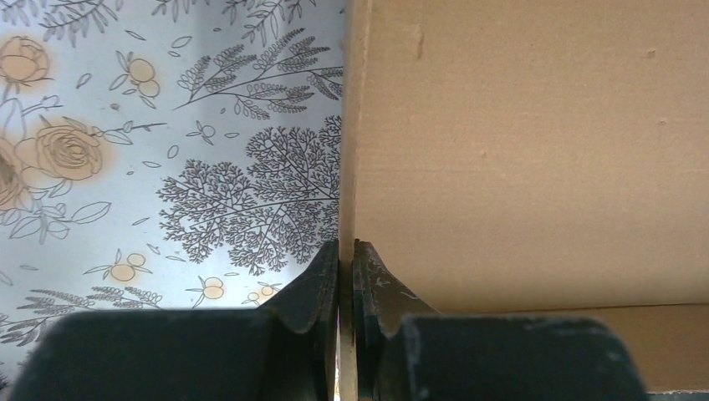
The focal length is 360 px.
How long would a straight line from pixel x=413, y=42 to pixel x=468, y=100 be in inches? Number only.

1.5

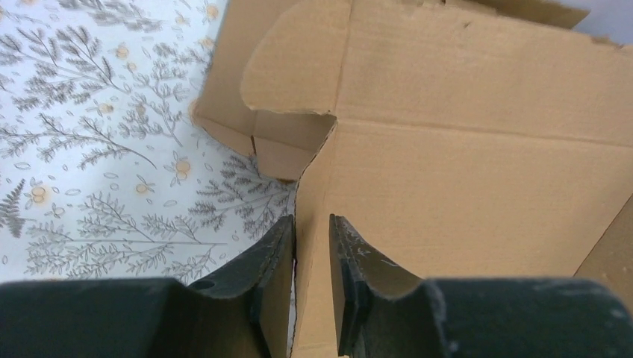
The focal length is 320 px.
How long would a straight line from pixel x=517, y=161 to pixel x=110, y=92 be in inches? Number only.

14.1

